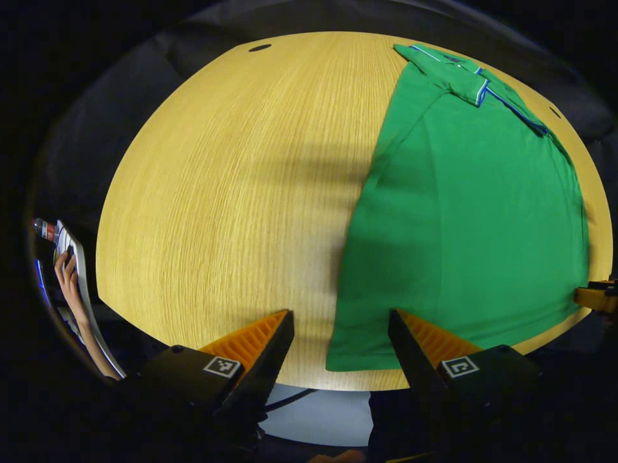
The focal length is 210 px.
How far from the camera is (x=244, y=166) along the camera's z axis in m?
0.199

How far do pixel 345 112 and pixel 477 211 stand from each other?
0.187m

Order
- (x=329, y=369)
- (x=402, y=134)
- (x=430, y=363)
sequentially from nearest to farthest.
(x=430, y=363) < (x=329, y=369) < (x=402, y=134)

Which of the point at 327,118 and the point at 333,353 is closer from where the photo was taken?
the point at 333,353

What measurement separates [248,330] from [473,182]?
24.7cm

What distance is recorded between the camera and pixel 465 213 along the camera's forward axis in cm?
14.9

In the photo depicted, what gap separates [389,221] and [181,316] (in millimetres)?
243

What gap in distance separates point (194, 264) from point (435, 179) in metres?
0.254

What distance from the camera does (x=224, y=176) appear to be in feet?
0.656

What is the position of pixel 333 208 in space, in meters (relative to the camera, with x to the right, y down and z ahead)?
(0.020, -0.022, 0.171)

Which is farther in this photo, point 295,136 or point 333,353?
point 295,136

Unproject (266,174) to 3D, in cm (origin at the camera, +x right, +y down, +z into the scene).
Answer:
(-4.3, -6.2, 19.2)

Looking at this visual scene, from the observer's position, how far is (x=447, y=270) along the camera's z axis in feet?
0.466

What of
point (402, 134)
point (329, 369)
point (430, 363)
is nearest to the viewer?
point (430, 363)

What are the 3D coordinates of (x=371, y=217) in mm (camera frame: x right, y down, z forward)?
(52, -14, 164)

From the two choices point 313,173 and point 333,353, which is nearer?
point 333,353

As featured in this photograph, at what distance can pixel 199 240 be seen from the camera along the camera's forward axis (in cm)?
18.8

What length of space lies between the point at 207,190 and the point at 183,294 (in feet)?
0.415

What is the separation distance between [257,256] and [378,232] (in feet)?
0.343

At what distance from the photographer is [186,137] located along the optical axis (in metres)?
0.228

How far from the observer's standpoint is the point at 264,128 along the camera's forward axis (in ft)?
0.682

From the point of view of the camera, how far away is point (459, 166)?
0.524 ft

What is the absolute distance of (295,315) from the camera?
15.9 cm
